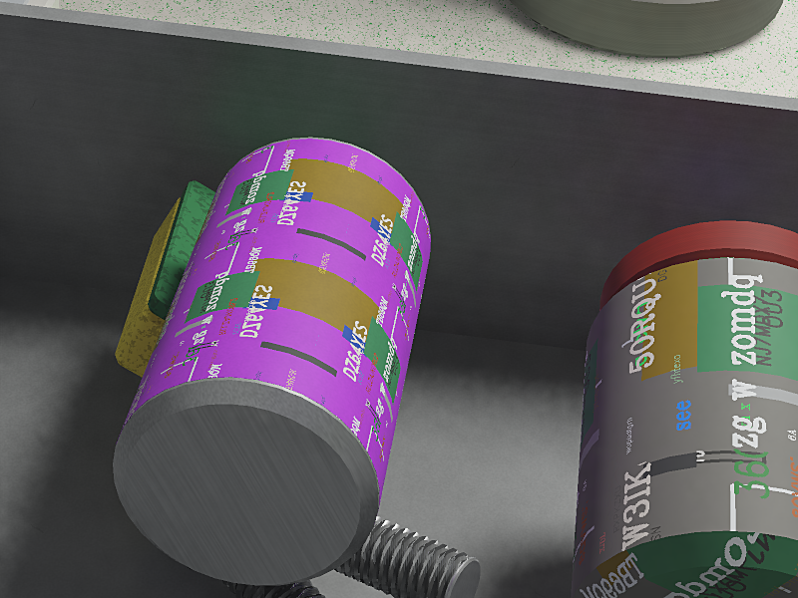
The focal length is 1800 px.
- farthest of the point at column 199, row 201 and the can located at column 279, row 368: the point at column 199, row 201
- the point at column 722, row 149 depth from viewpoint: 584 mm
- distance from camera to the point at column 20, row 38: 587 mm
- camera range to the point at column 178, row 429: 426 mm
